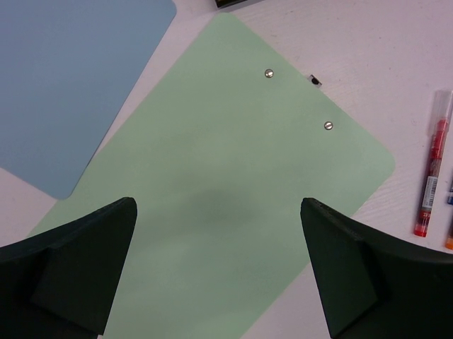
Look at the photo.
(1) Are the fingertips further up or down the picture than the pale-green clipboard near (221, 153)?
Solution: down
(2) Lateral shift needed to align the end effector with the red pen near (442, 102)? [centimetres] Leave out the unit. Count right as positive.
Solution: 21.3
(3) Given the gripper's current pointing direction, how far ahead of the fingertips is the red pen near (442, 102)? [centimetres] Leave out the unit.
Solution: 13.8
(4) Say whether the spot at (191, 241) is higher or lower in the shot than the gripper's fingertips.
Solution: lower
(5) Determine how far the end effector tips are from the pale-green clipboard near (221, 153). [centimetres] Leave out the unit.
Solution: 11.7
